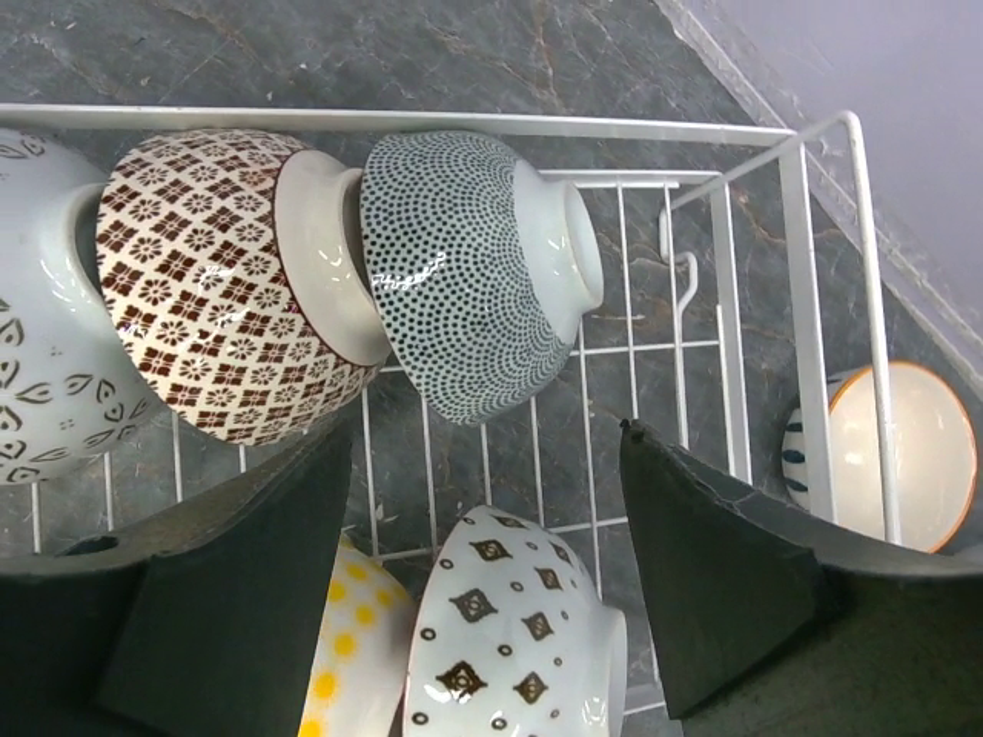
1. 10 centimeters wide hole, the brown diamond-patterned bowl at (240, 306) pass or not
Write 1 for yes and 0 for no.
1
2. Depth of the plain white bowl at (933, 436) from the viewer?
Approx. 35.1 centimeters.
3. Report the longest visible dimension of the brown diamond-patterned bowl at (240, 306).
Approx. 10.2 centimeters.
